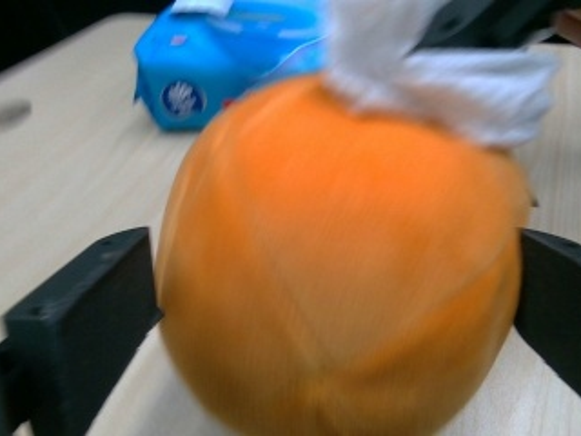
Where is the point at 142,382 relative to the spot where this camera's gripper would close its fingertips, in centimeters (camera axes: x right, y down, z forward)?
(-7.9, 6.8, 6.7)

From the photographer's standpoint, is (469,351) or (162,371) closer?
(469,351)

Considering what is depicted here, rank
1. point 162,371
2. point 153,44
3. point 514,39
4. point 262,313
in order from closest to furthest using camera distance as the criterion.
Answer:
point 262,313 < point 514,39 < point 162,371 < point 153,44

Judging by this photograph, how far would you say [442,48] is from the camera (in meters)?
0.09

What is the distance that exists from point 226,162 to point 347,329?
4.7 centimetres

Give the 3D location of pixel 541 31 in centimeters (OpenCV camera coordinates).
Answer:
(6.1, -4.5, 9.4)

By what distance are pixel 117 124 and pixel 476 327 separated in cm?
33.8

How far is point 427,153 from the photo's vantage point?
90 millimetres

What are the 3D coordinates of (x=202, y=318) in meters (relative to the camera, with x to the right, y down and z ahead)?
(-0.018, 0.020, 0.079)

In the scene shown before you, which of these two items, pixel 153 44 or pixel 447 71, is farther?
pixel 153 44

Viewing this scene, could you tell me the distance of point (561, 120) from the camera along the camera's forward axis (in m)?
0.28

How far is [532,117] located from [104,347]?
10.7cm

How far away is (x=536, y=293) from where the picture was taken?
0.08 metres

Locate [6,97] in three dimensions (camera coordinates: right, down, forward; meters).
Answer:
(-0.295, -0.125, 0.409)

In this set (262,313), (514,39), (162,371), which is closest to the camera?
(262,313)

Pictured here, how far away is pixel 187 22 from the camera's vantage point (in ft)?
0.96

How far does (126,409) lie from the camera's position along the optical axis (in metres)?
0.17

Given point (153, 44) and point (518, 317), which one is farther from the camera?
point (153, 44)

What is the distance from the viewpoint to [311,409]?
7.1 centimetres

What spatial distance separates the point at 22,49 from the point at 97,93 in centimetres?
159.8

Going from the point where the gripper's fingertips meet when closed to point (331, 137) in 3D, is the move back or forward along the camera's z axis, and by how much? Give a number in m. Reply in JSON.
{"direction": "back", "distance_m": 0.022}

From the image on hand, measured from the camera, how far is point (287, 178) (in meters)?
0.09

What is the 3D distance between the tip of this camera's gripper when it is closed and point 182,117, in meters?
0.23

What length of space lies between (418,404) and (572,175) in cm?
22.6

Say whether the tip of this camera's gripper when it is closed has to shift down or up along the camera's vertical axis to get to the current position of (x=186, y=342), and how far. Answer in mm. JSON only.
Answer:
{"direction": "down", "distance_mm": 18}

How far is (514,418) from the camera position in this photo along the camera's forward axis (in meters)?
0.15

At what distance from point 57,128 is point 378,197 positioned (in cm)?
35.8
